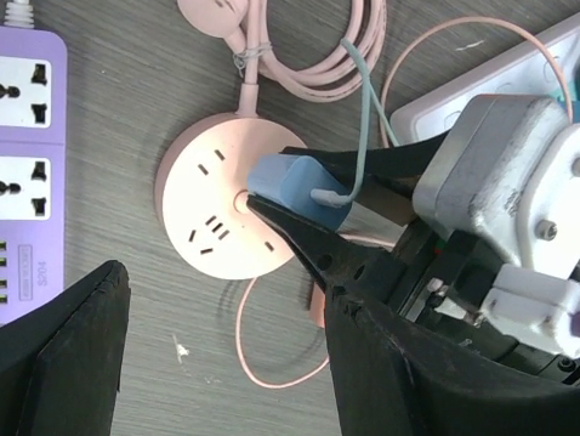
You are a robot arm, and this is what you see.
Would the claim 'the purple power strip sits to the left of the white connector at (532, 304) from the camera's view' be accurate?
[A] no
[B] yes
B
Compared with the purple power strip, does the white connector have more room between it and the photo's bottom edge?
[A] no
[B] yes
A
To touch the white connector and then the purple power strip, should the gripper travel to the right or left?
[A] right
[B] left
B
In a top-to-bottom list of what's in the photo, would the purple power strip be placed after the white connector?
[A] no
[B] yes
A
